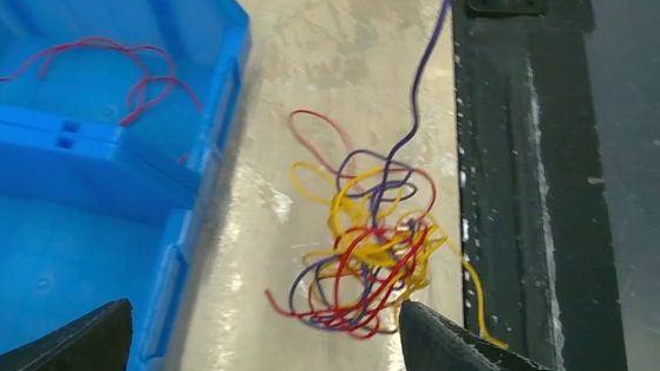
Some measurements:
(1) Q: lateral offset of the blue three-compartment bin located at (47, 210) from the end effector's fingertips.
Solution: Left by 18.4cm
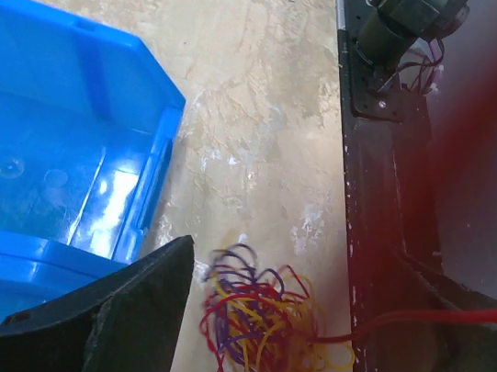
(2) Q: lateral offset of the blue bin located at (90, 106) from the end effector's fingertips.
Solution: Left by 16.7cm
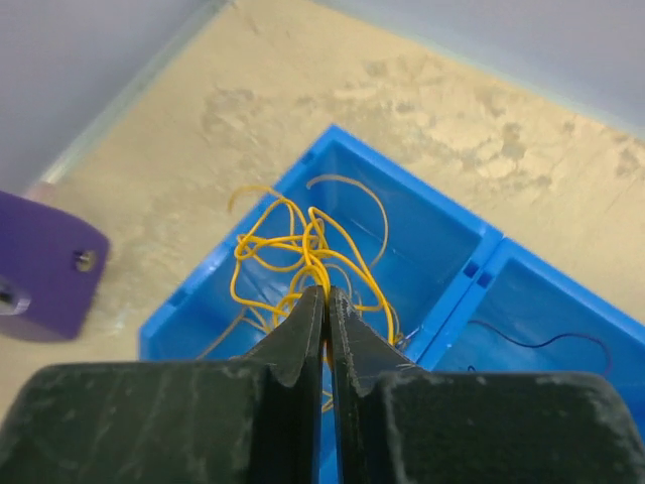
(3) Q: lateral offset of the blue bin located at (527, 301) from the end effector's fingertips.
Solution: Right by 14.6cm
